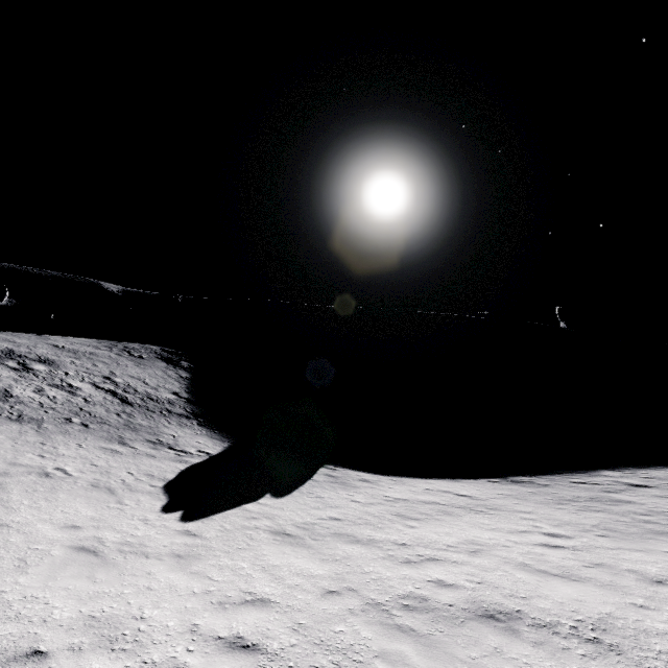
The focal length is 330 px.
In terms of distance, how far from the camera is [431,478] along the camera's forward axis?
15.6 metres

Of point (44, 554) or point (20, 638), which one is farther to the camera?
point (44, 554)

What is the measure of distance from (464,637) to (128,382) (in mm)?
25543

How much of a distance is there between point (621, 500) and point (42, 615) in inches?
691

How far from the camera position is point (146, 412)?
19438mm

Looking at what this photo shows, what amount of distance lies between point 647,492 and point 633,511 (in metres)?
3.37

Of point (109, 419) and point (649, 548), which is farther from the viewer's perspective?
point (109, 419)

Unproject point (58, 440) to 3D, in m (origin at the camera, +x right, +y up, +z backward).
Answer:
(-10.74, -4.18, -13.05)

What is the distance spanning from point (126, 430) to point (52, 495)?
7908 millimetres

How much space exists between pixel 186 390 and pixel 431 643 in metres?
24.8

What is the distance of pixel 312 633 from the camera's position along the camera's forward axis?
483 cm

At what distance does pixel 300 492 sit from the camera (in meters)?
12.4

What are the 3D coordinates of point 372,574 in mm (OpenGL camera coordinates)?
(786, -4961, -6887)

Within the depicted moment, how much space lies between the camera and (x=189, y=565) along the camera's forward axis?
6.56 meters

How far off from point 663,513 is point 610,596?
8.19 metres

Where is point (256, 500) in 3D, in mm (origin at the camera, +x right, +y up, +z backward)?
(-2590, -5545, -11125)

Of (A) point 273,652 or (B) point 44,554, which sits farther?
(B) point 44,554

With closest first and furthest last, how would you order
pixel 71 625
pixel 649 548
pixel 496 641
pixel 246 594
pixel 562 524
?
pixel 71 625
pixel 496 641
pixel 246 594
pixel 649 548
pixel 562 524

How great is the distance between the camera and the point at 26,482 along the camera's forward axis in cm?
909

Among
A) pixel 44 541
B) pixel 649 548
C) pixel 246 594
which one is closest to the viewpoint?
pixel 246 594

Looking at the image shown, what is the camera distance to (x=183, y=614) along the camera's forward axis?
5.00m

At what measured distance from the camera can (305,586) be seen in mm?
6176

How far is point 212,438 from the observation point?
18.0 metres
